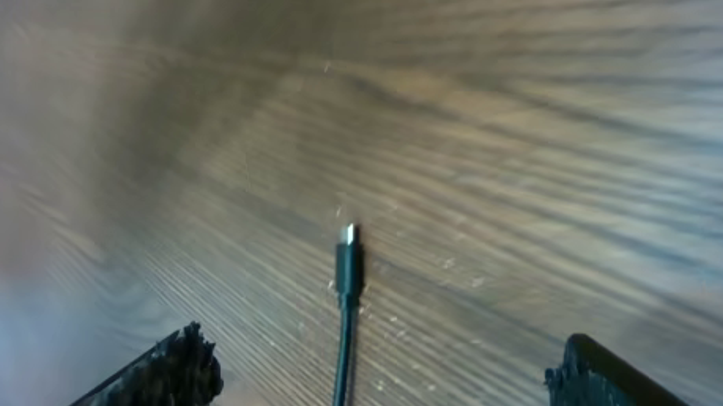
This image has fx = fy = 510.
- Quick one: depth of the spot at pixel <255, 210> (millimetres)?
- Its depth is about 261mm.
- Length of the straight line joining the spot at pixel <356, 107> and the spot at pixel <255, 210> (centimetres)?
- approx 8.2cm
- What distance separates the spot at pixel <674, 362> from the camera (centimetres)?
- It's roughly 12.9cm from the lens.
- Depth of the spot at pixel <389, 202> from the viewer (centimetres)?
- I'd say 19.9cm.
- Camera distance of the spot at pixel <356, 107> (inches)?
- 8.4in from the camera.
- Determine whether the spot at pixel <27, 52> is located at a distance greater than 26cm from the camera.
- yep
